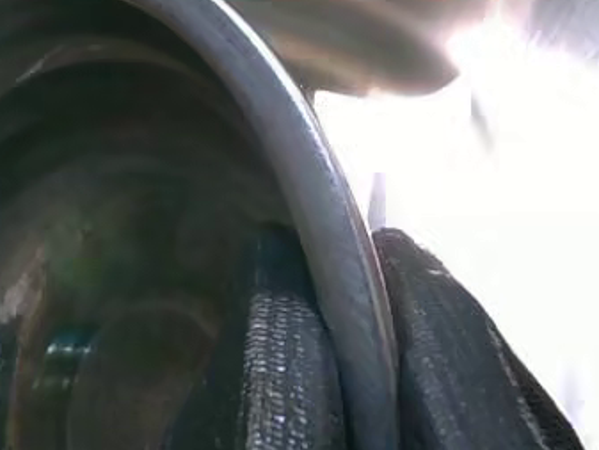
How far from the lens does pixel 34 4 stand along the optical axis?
116 mm

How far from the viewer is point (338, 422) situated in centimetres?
6.4

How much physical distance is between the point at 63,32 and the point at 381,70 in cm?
29.0

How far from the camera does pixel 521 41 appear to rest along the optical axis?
0.325m

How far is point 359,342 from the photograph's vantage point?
2.76 inches

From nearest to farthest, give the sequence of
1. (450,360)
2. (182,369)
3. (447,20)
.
1. (450,360)
2. (182,369)
3. (447,20)

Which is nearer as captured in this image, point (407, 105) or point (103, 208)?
point (103, 208)

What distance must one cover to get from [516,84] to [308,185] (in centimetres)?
27.8

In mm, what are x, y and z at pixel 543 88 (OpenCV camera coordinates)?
(103, -59, 309)

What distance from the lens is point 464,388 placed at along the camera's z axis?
0.064 metres

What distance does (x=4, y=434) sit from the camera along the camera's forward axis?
153mm

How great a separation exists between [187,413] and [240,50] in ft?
0.131

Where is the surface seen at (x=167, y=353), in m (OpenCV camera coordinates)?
(-0.025, 0.024, 0.136)

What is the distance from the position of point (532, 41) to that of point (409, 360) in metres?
0.281

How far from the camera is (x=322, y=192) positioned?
0.240 feet

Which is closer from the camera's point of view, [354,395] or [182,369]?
[354,395]

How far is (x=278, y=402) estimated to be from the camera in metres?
0.063

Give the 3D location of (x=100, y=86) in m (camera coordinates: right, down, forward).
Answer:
(-0.037, -0.026, 0.131)

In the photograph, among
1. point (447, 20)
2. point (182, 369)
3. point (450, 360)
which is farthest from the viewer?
point (447, 20)

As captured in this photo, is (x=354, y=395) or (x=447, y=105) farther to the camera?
(x=447, y=105)

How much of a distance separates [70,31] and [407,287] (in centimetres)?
8.1

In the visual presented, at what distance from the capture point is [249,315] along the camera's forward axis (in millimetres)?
70

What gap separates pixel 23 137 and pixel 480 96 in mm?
253
